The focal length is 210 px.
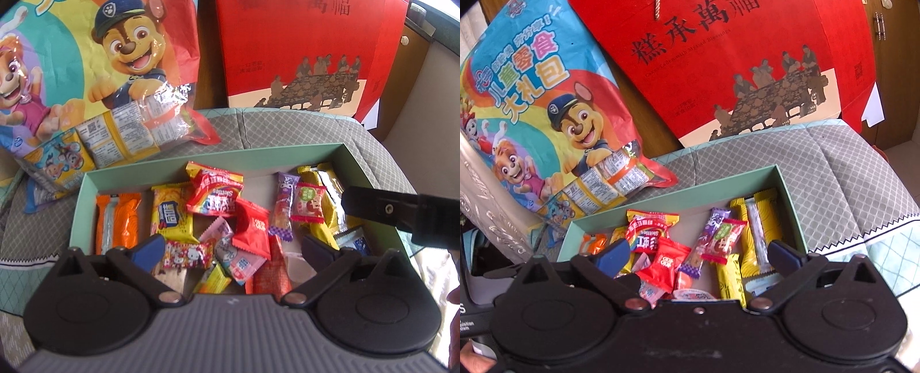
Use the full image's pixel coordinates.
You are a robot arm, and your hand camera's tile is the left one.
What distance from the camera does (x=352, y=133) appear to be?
15.88 inches

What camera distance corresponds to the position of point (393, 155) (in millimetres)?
1072

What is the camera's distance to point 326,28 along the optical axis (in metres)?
0.277

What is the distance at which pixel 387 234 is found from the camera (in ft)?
0.719

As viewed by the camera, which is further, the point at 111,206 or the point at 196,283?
the point at 111,206

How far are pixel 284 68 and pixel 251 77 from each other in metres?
0.065

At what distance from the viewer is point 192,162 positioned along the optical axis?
10.33 inches

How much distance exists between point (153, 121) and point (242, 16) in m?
0.204

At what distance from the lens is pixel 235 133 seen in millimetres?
376

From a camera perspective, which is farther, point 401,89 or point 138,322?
point 401,89

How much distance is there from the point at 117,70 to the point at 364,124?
0.695 meters

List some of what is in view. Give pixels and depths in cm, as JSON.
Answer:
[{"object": "shallow mint-green box", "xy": [218, 155], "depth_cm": 26.5}, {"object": "orange wafer pack", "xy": [117, 220], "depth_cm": 22.9}, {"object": "big cartoon-dog snack bag", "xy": [86, 71], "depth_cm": 20.0}, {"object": "red paper gift bag", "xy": [301, 51], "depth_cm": 31.4}, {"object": "plain red sachet", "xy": [253, 227], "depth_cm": 22.7}]

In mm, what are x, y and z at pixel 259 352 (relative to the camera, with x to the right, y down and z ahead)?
(6, 40, 39)

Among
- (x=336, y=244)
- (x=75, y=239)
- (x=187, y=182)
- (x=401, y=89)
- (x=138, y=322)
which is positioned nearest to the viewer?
(x=138, y=322)

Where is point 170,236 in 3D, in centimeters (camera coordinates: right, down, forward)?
(-6.9, 5.8, 22.7)

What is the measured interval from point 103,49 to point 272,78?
0.284 m

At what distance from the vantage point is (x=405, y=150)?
96.6cm

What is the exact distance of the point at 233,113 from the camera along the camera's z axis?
0.378 meters
